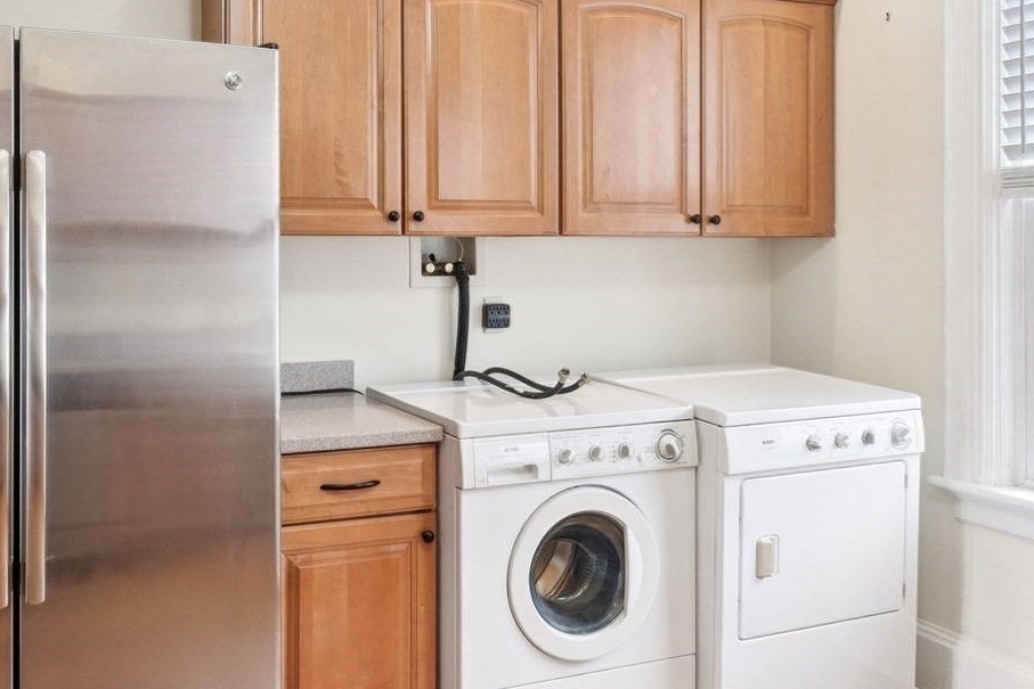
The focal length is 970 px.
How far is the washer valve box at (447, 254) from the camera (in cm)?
312.5
